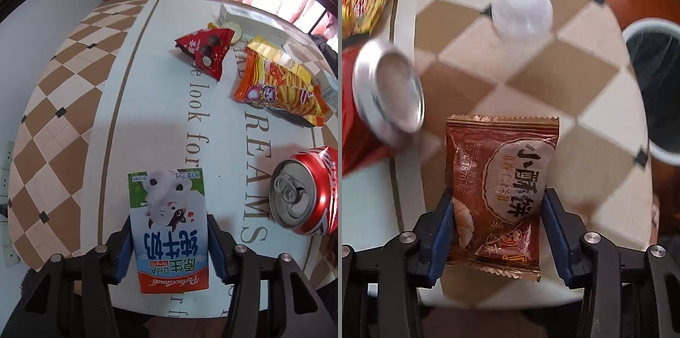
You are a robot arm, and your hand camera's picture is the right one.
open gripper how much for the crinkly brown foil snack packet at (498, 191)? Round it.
Roughly 4 cm.
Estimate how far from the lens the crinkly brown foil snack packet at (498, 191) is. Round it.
11 cm, roughly.
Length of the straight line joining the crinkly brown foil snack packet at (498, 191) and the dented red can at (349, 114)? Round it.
Around 8 cm, point to point.
